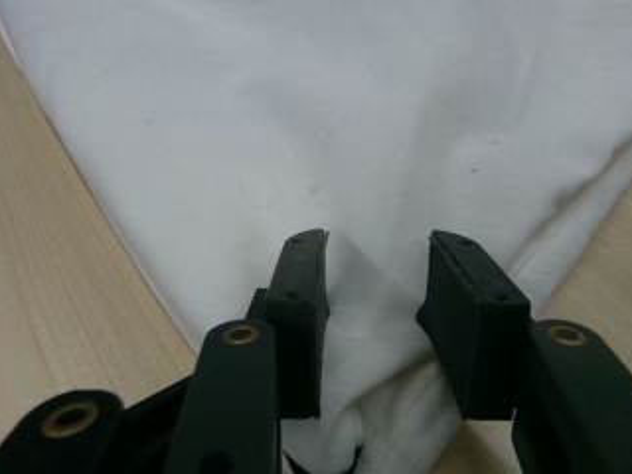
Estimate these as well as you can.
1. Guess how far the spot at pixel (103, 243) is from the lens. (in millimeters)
133 mm.
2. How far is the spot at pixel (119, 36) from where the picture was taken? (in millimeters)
173 mm.
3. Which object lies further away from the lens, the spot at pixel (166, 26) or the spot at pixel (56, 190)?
The spot at pixel (166, 26).
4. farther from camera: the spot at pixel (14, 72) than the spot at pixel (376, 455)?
Yes.
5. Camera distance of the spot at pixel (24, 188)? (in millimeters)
151 mm.
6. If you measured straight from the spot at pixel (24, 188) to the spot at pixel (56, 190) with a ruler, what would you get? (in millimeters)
13 mm.
